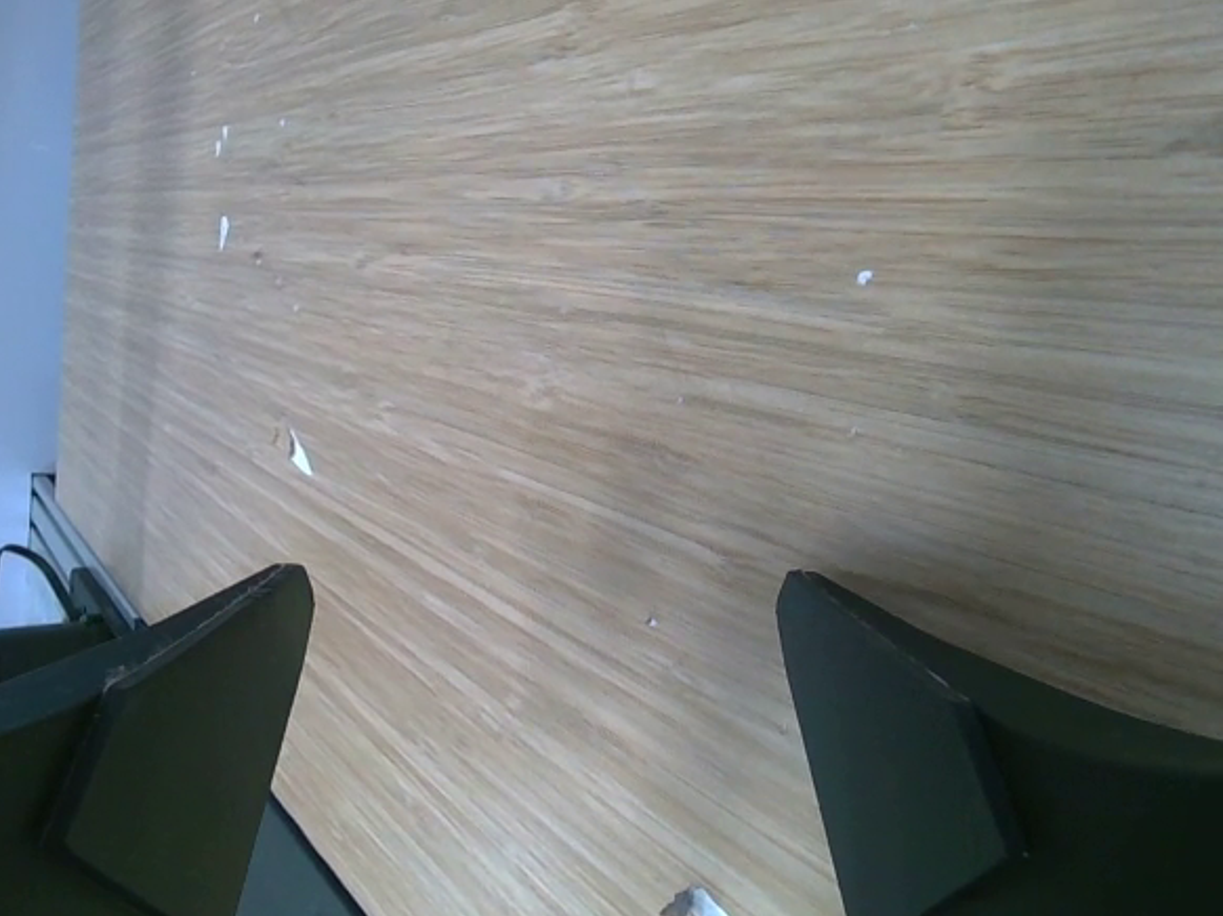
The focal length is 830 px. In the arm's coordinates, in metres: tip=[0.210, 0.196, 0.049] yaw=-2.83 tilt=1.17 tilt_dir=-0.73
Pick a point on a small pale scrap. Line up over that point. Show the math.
Small pale scrap: at (698, 904)
Going straight down, the gripper lands at: (677, 586)
Offset right in the picture ≈ 0.004 m
Offset up in the picture ≈ -0.065 m
Picture right, in the arm's axes = (cos(yaw), sin(yaw)) = (cos(-2.83), sin(-2.83)) = (-0.952, -0.307)
Picture up, in the arm's axes = (-sin(yaw), cos(yaw)) = (0.307, -0.952)
Move = offset right * picture right + offset up * picture up = 0.004 * (-0.952, -0.307) + (-0.065) * (0.307, -0.952) = (-0.024, 0.061) m
New position = tip + move = (0.210, 0.196) + (-0.024, 0.061) = (0.186, 0.257) m
Distance to move = sqrt((-0.024)^2 + 0.061^2) = 0.066 m
Lined up to begin with (within 0.02 m)? 0.066 >= 0.02, so no
